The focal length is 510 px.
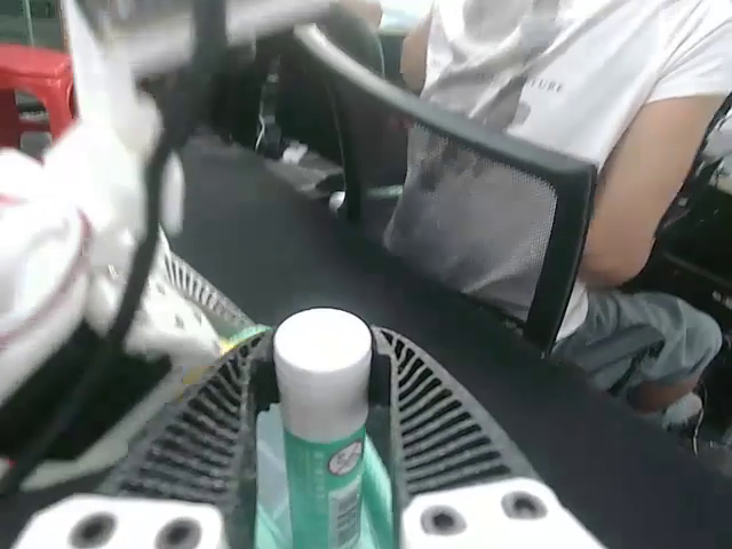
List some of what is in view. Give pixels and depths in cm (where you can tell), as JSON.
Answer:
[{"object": "glue stick", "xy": [324, 423], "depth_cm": 12.6}, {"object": "mesh chair", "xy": [480, 217]}]

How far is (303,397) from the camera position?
0.120 meters

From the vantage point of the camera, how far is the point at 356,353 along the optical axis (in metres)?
0.119

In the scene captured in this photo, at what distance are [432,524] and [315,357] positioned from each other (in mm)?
52

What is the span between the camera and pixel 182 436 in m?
0.091

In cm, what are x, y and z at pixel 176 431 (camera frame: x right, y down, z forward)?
(-3.5, 2.8, 9.2)

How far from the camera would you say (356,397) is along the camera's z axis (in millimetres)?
125

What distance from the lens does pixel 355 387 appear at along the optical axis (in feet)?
0.399

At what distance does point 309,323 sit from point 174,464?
0.051 m

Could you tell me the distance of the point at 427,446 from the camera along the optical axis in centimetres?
9.0

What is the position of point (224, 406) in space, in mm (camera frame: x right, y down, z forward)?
(-29, 25, 100)

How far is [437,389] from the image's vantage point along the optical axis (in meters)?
0.106

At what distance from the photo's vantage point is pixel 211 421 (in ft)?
0.312

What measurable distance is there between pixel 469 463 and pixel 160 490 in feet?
0.162
